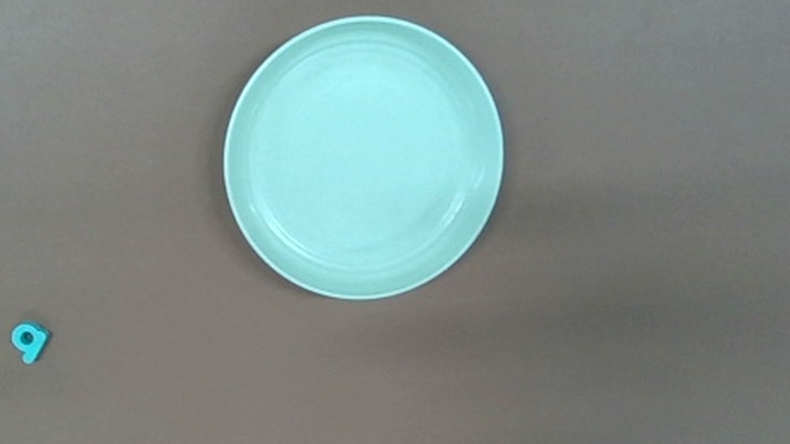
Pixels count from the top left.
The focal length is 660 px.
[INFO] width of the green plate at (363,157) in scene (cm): 19.9
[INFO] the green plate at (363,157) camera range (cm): 48.7
